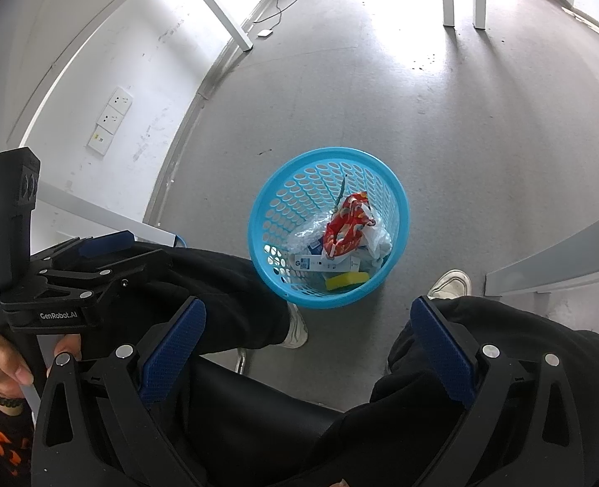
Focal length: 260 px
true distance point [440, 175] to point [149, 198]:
97.7 centimetres
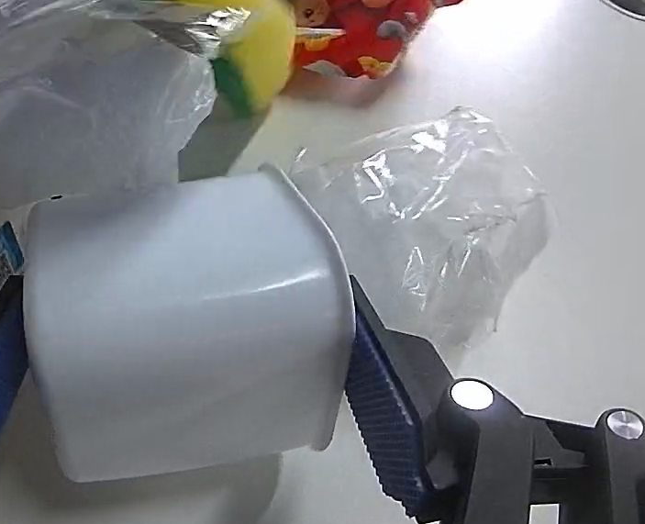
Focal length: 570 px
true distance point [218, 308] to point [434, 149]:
8.6 centimetres
